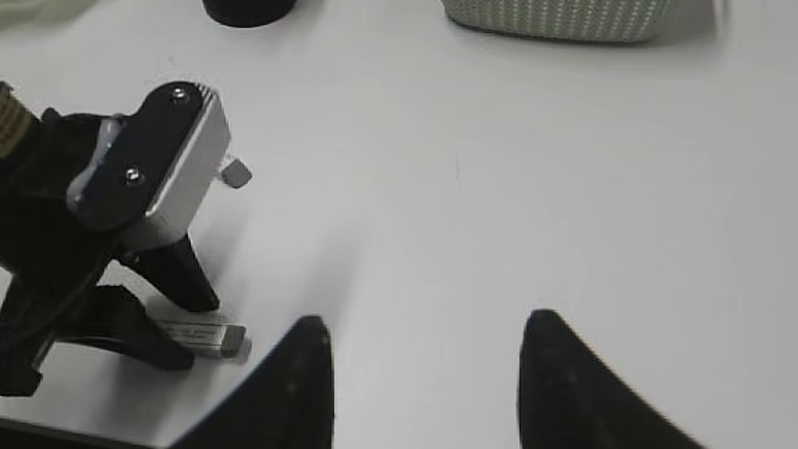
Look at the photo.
Question: My fingers vs the eraser seen at column 197, row 332: how far apart, left to right? Report lengths in centimetres.
Answer: Left by 11.6 centimetres.

Question: Is the eraser seen at column 197, row 332 still farther away than 39 centimetres along the line the tool tip is pointing? Answer yes or no.
Answer: No.

